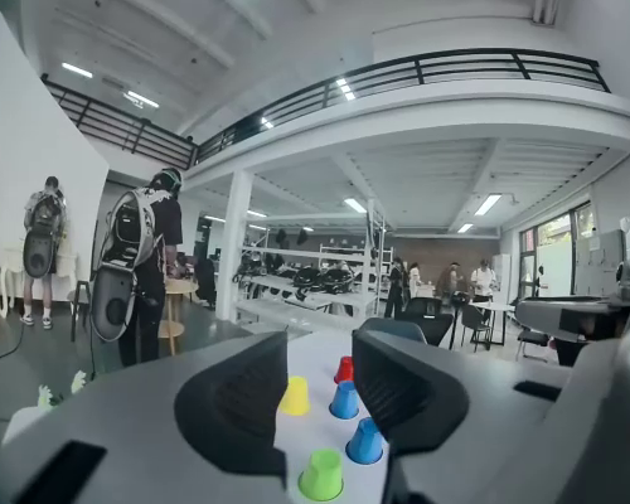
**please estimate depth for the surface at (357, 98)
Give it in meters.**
That's 1.676 meters.

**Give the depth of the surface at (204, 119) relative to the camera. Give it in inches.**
It's about 178.5 inches away.

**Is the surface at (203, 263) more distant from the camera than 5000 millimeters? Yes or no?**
no

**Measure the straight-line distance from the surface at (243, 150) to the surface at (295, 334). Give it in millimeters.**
3011 millimeters

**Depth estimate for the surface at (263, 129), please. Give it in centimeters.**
That's 301.6 centimeters.

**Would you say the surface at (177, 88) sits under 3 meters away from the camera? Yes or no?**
no

